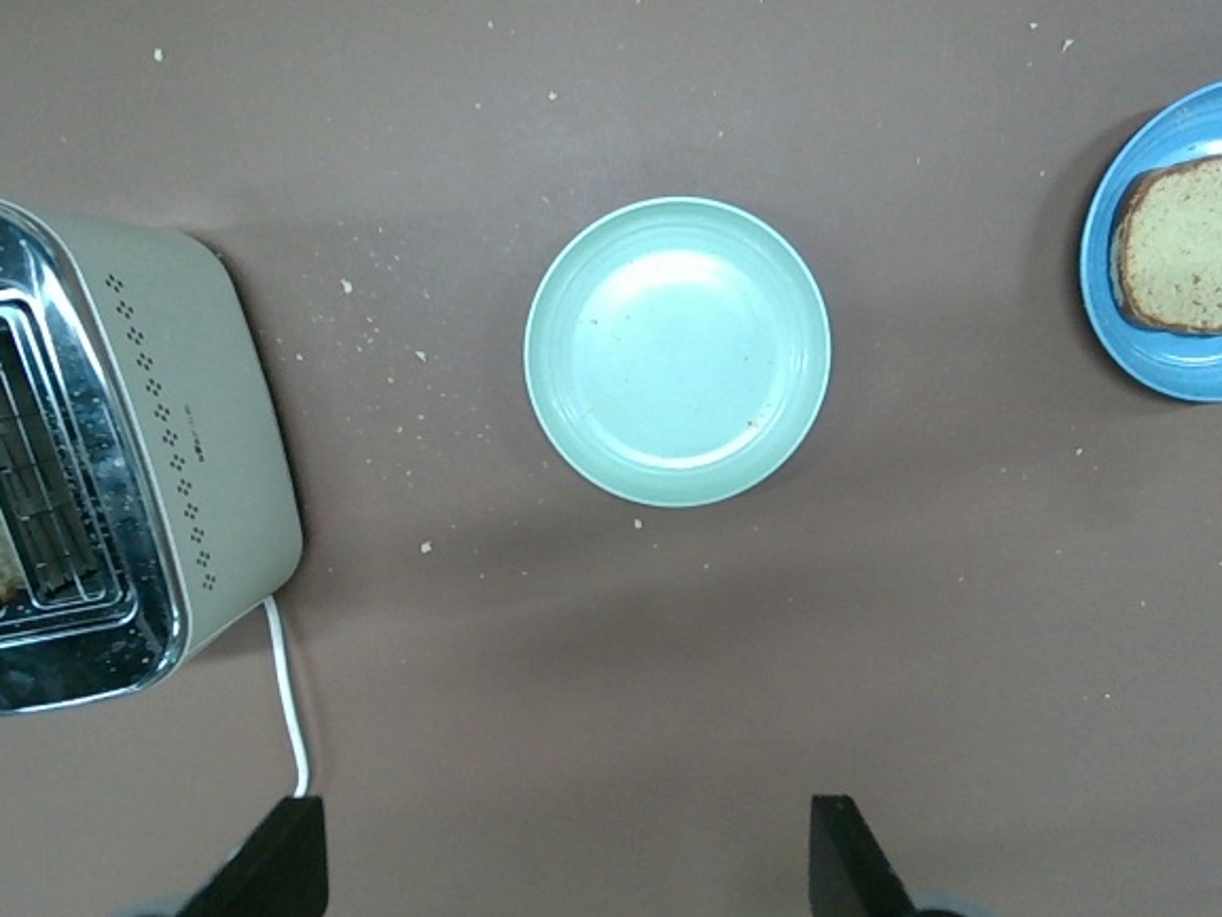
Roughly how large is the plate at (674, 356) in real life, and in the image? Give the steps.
Actual size ≈ 19.9 cm
Edge pixels: (676, 198), (676, 505)
Apparent size = 505 − 198 = 307 px
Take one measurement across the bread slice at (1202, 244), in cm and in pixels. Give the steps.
Actual size ≈ 10.8 cm
Edge pixels: (1202, 159), (1202, 333)
Apparent size = 333 − 159 = 174 px
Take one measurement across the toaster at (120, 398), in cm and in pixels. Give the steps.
Actual size ≈ 24.6 cm
Edge pixels: (120, 225), (120, 693)
Apparent size = 693 − 225 = 468 px
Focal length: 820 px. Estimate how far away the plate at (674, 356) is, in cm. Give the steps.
Distance from the camera = focal length × actual size ÷ apparent size = 820 × 19.9 ÷ 307 = 53.2 cm
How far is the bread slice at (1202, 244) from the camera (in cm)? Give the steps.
Distance from the camera = focal length × actual size ÷ apparent size = 820 × 10.8 ÷ 174 = 50.9 cm
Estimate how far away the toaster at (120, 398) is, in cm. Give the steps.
Distance from the camera = focal length × actual size ÷ apparent size = 820 × 24.6 ÷ 468 = 43.1 cm
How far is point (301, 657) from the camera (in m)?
0.604
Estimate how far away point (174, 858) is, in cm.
64.2
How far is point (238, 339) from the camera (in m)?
0.516
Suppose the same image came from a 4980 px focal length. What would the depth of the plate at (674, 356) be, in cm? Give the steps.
Distance from the camera = focal length × actual size ÷ apparent size = 4980 × 19.9 ÷ 307 = 322.8 cm
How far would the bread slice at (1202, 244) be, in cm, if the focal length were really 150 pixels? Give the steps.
Distance from the camera = focal length × actual size ÷ apparent size = 150 × 10.8 ÷ 174 = 9.3 cm
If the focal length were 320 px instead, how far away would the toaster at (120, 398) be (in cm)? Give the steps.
Distance from the camera = focal length × actual size ÷ apparent size = 320 × 24.6 ÷ 468 = 16.8 cm
